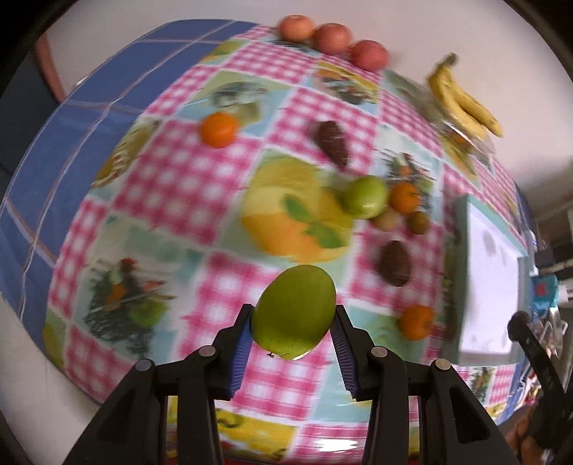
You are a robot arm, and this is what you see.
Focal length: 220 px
Subtracting the camera distance of the tangerine at (219, 128) from that of the green fruit at (293, 313), is the result negative or positive?
negative
Suppose the tangerine at (219, 128) were placed in the green fruit at (293, 313)'s spot. Would it appear smaller in the camera image than it does now?
no
If the photo were flipped upside down, which of the green fruit at (293, 313) or the tangerine at (219, 128) would end up nearer the bottom edge?
the tangerine
